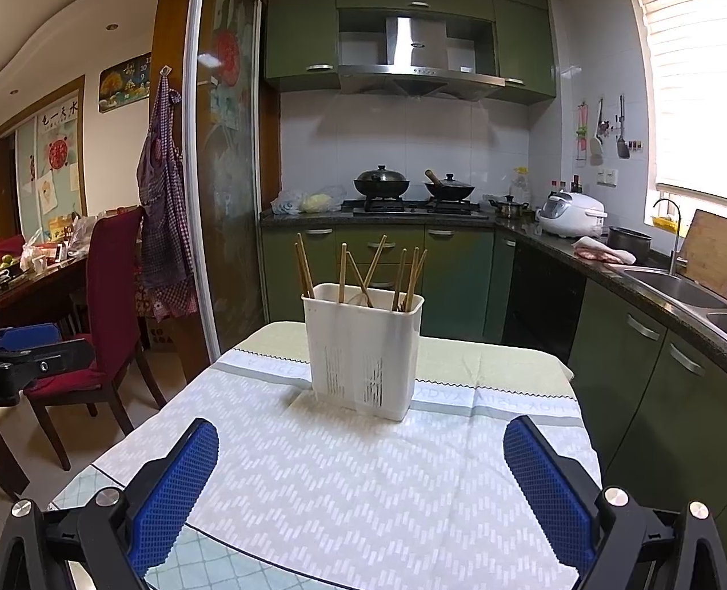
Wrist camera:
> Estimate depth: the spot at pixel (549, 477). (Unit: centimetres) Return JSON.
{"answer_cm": 7.7}
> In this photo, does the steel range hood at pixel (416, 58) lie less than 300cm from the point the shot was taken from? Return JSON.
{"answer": true}
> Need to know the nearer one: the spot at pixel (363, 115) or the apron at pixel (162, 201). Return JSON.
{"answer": "apron at pixel (162, 201)"}
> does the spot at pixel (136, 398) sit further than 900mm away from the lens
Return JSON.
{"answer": true}
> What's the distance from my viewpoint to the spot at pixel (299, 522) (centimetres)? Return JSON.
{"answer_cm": 28.9}
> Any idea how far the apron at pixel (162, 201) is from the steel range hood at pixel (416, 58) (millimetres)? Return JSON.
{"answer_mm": 1613}
